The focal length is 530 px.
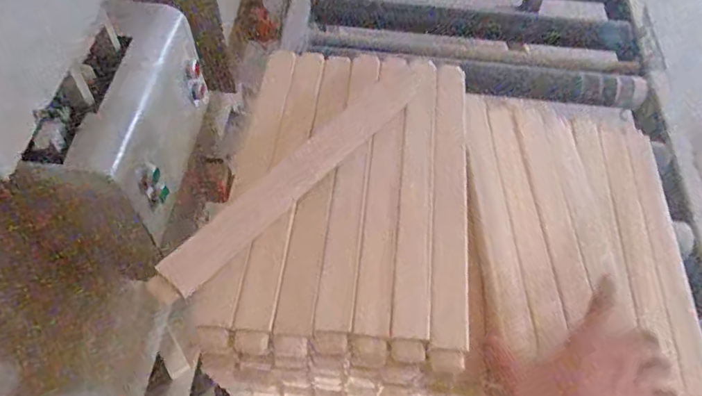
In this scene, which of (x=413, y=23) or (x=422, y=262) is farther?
(x=413, y=23)

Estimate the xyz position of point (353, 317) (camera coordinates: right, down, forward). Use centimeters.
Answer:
(0.2, 9.4, 41.3)

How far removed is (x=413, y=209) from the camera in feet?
1.557

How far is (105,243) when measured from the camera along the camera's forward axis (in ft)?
2.253

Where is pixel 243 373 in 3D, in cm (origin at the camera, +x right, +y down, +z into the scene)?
(-9.2, 15.0, 45.0)

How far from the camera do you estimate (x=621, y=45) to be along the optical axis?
1.007m

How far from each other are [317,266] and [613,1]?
96.5 cm

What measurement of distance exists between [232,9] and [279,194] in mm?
843

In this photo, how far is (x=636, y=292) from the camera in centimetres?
50.7

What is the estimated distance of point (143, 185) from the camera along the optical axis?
2.274 ft

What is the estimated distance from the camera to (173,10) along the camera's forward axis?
80.4 centimetres

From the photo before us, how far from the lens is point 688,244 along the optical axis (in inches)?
29.66

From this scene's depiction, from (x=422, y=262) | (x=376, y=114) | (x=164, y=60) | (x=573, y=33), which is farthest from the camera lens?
(x=573, y=33)

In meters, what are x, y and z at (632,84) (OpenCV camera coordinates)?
(0.506, -0.204, 0.944)

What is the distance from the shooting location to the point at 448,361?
39.9 centimetres

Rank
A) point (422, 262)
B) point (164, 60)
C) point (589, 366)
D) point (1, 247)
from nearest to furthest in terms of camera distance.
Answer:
1. point (589, 366)
2. point (422, 262)
3. point (1, 247)
4. point (164, 60)

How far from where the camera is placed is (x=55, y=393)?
31.69 inches

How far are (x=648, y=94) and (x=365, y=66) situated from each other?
2.106 ft

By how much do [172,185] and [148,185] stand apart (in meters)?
0.156

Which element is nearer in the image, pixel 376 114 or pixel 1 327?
pixel 376 114

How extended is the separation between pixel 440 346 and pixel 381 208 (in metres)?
0.133

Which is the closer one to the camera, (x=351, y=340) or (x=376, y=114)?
(x=351, y=340)

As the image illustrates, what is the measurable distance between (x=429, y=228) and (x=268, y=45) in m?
0.910
